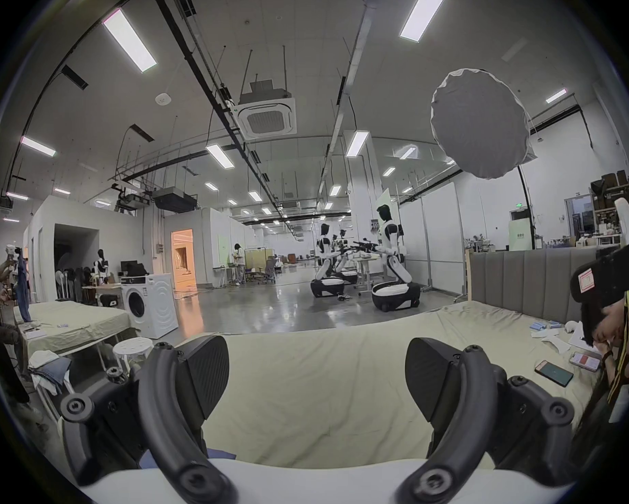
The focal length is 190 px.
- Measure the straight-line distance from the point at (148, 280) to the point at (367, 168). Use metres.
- 6.83 metres
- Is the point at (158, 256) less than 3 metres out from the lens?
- no
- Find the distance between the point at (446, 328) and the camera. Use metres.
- 0.82 metres
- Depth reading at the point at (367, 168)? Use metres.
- 6.31 metres
